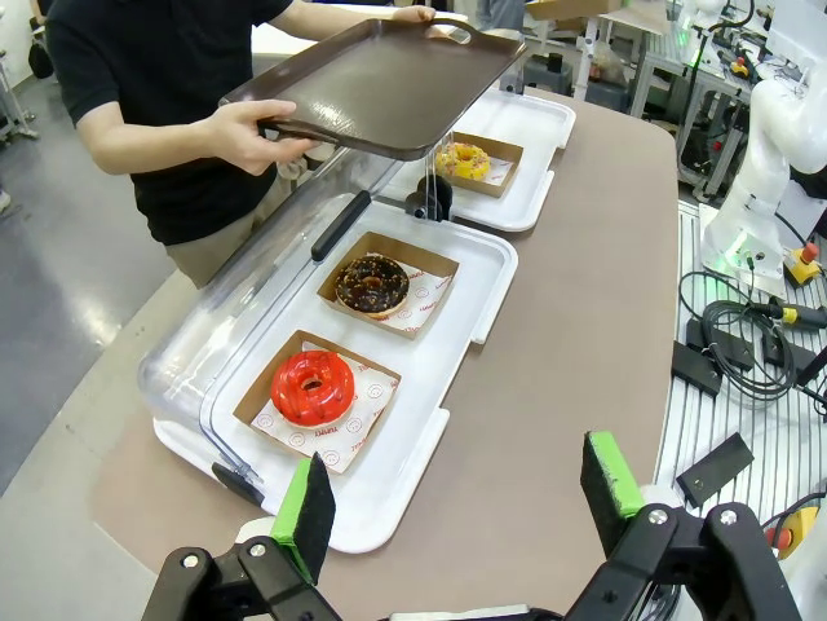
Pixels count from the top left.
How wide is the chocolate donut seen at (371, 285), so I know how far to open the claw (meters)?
Close to 0.089 metres.
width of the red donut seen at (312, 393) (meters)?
About 0.089 metres.
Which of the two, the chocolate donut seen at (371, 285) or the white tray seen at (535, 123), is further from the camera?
That would be the white tray.
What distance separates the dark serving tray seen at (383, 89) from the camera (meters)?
I'd estimate 0.547 metres.
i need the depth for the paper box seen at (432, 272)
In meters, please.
Roughly 0.627 metres.
